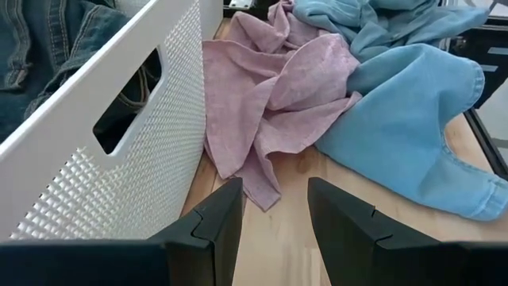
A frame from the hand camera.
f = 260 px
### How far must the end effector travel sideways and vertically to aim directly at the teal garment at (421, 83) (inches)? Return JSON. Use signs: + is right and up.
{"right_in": 6.3, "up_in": 1.0}

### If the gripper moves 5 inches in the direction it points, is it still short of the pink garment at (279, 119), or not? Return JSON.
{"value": true}

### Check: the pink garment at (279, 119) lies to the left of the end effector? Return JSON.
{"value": false}

